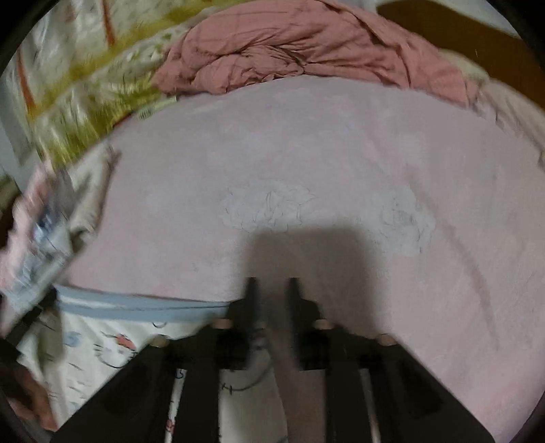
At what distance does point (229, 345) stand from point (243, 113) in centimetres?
36.2

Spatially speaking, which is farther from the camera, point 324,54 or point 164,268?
point 324,54

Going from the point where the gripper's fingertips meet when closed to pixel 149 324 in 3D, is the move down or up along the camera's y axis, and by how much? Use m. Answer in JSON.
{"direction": "down", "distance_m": 0.036}

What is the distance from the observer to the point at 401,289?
0.362ft

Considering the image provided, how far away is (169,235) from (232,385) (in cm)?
14.2

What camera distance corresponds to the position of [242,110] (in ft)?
1.120

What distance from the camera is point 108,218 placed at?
23.4 centimetres

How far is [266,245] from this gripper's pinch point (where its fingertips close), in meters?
0.036

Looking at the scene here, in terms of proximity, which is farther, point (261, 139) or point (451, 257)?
point (261, 139)

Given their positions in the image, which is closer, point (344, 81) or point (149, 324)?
point (149, 324)

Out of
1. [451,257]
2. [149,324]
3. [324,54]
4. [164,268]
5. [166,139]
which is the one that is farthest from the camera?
[324,54]

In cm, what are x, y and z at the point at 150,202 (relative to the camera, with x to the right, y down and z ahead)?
(-15.0, -3.4, 22.5)

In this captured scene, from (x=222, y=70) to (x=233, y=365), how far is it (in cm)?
62.9

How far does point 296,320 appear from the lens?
0.082m

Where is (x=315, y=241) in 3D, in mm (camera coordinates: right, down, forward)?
(31, 8, 148)

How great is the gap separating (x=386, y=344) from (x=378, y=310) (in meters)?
0.050

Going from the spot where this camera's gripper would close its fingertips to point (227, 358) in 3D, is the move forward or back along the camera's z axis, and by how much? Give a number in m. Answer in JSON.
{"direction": "back", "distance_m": 0.067}

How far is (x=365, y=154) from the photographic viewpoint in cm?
19.2

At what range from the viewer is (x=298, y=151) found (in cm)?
21.8

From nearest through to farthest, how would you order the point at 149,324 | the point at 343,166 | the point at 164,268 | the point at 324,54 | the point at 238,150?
the point at 149,324
the point at 164,268
the point at 343,166
the point at 238,150
the point at 324,54

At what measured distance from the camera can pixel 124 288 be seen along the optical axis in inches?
6.10

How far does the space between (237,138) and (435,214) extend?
0.253 m

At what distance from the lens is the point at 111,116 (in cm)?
62.6

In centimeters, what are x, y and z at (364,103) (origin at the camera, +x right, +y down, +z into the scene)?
(14.8, -20.3, 27.0)

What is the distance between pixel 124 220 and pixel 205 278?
0.163 meters

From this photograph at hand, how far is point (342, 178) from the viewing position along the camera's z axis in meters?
0.179

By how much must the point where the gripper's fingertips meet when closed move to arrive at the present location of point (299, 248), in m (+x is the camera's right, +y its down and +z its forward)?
(0.018, -0.023, 0.018)
